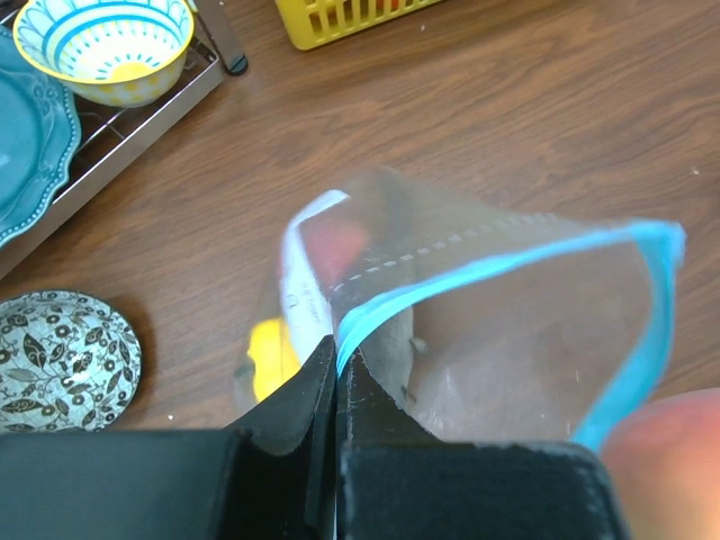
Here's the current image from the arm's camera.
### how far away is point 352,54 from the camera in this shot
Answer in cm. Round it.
41 centimetres

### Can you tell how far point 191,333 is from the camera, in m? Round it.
0.37 metres

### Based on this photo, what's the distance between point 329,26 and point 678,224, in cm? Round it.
36 centimetres

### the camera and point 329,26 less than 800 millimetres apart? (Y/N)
Y

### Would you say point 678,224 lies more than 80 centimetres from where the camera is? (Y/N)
N

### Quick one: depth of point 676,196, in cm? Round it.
39 centimetres

